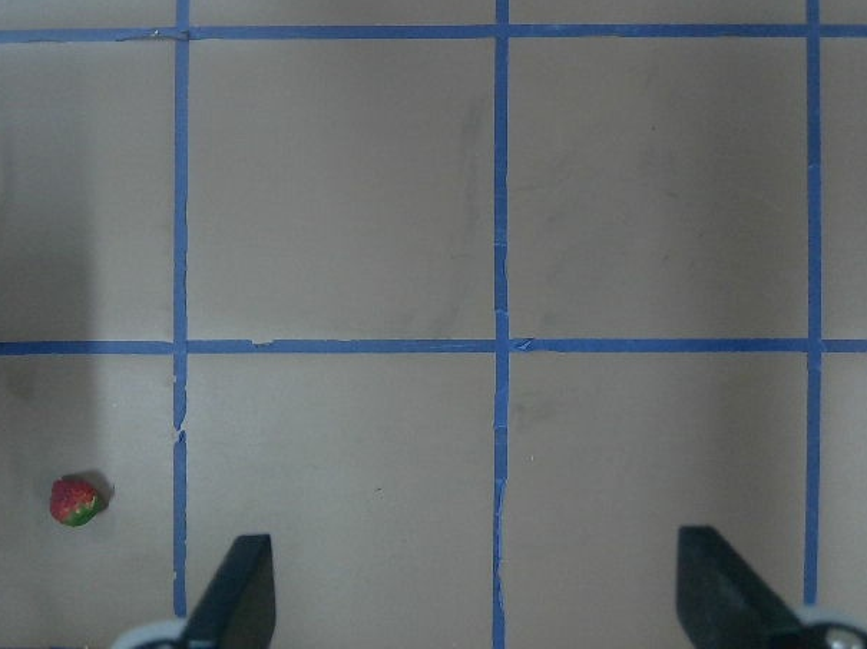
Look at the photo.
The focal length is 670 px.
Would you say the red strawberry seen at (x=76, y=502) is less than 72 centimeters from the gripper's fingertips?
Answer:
yes
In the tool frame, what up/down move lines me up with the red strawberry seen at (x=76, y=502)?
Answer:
11.8 centimeters down
